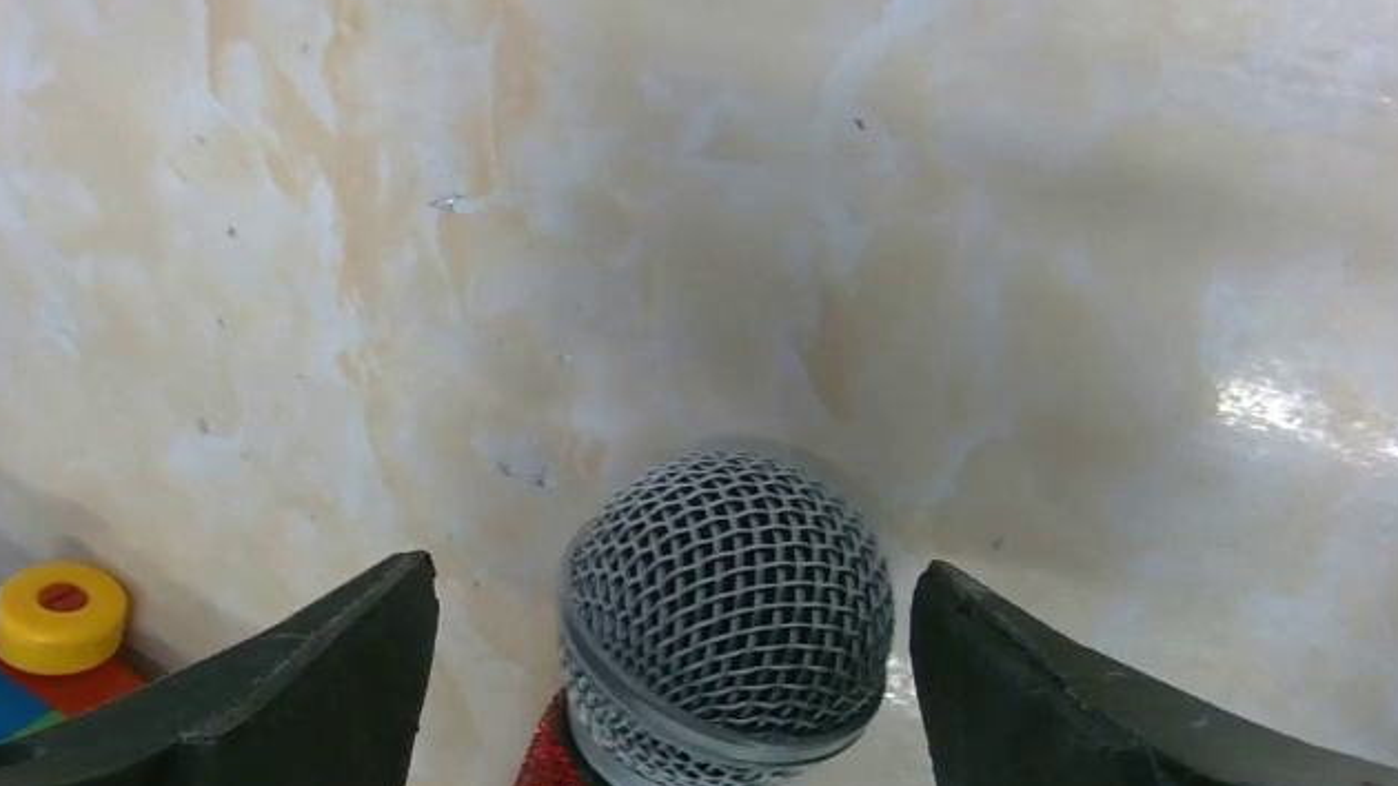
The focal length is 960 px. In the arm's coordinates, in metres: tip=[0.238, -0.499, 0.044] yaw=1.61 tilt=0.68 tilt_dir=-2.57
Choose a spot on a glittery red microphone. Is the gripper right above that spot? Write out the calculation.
Glittery red microphone: at (728, 611)
Spot straight below the gripper: (663, 586)
Error right in the picture ≈ 0.015 m
Error up in the picture ≈ 0.004 m
Picture right, in the arm's axes = (cos(yaw), sin(yaw)) = (cos(1.61), sin(1.61)) = (-0.039, 0.999)
Picture up, in the arm's axes = (-sin(yaw), cos(yaw)) = (-0.999, -0.039)
Move = error right · picture right + error up · picture up = 0.015 · (-0.039, 0.999) + 0.004 · (-0.999, -0.039) = (-0.005, 0.015) m
New position = tip + move = (0.238, -0.499) + (-0.005, 0.015) = (0.233, -0.484) m
Length of the move = √((-0.005)² + 0.015²) = 0.016 m
Lined up (within 0.02 m)? 0.016 < 0.02, so yes
